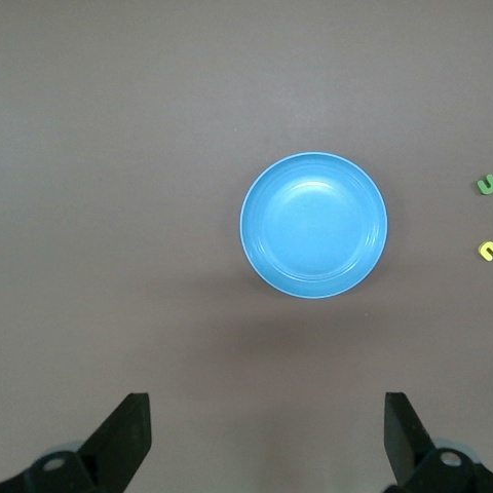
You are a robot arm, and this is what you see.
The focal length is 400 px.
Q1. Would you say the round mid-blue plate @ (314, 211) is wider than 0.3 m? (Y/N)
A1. N.

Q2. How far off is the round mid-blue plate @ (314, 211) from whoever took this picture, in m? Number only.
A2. 0.549

